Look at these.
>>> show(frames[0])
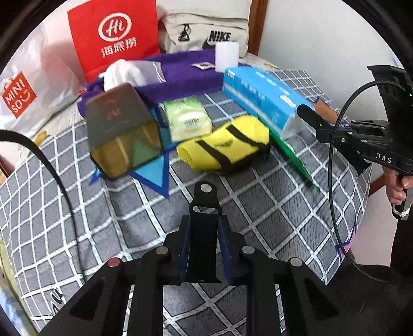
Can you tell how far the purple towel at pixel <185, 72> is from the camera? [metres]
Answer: 0.315
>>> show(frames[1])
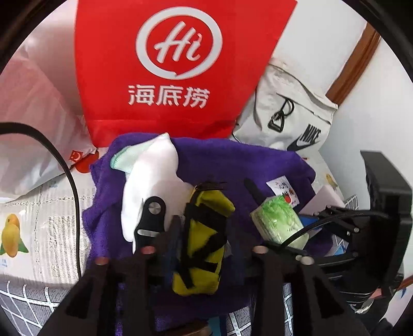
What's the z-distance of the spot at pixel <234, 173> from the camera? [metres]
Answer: 0.246
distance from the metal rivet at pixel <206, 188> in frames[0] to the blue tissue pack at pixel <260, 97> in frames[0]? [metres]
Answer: 0.167
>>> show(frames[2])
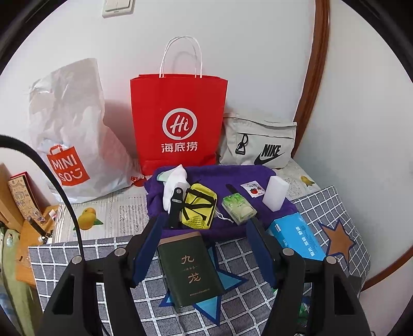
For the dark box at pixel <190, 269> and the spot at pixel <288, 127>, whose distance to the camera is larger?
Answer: spot at pixel <288, 127>
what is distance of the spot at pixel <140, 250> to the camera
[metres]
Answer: 0.076
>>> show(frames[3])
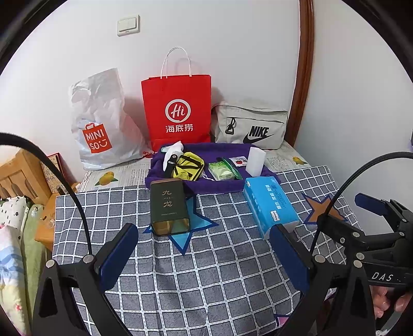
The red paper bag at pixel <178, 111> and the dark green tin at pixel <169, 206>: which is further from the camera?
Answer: red paper bag
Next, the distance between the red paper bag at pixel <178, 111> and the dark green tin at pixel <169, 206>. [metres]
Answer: 0.332
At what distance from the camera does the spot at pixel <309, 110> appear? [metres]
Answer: 0.632
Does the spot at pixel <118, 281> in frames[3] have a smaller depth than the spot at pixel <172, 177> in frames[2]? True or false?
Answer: True
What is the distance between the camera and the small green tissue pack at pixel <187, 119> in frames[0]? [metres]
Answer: 0.181
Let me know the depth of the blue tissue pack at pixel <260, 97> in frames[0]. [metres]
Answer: 0.203
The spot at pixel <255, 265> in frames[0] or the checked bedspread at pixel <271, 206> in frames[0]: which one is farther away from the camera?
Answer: checked bedspread at pixel <271, 206> in frames[0]
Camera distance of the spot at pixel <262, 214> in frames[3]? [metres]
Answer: 0.325
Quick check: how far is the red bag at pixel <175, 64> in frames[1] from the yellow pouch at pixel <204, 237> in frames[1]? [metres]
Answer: 0.169
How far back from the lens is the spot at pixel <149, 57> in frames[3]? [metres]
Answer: 0.442
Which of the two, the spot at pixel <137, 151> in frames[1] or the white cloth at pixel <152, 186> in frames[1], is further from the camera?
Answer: spot at pixel <137, 151> in frames[1]
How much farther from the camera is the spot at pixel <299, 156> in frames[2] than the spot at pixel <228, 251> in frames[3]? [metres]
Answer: 0.438
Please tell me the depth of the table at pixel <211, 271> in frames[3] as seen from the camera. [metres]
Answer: 0.274
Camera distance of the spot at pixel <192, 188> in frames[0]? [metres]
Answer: 0.171
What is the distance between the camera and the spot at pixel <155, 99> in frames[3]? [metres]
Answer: 0.453
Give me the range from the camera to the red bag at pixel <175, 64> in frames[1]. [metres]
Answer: 0.130
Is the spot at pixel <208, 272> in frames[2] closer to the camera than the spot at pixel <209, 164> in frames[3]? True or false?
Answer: True
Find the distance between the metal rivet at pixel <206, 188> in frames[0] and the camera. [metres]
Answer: 0.139
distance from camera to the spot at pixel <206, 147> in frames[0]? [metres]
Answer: 0.176
